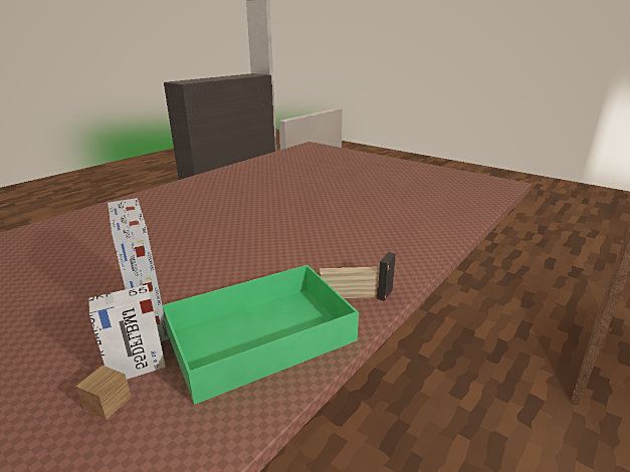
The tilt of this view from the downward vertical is 64°.
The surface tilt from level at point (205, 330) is 0°.
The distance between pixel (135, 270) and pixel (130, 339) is 10.2 centimetres.
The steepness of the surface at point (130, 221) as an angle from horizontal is 0°.
